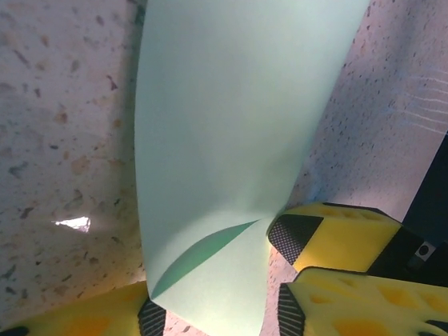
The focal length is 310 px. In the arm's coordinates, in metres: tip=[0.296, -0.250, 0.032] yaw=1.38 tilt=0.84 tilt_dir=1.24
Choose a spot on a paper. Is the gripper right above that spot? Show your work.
Paper: pixel (218, 134)
Going straight down, the gripper lands at: (180, 263)
Gap right in the image ≈ 0.019 m
Gap up in the image ≈ 0.040 m
Image right, in the arm's axes = (cos(yaw), sin(yaw)) = (cos(1.38), sin(1.38)) = (0.190, 0.982)
Image up, in the arm's axes = (-sin(yaw), cos(yaw)) = (-0.982, 0.190)
Move = gap right * image right + gap up * image up = 0.019 * (0.190, 0.982) + 0.040 * (-0.982, 0.190) = (-0.036, 0.026) m
Target = tip + move = (0.296, -0.250) + (-0.036, 0.026) = (0.260, -0.224) m
Length of the move = sqrt((-0.036)^2 + 0.026^2) = 0.044 m
Lined up (within 0.02 m)? 0.044 >= 0.02, so no
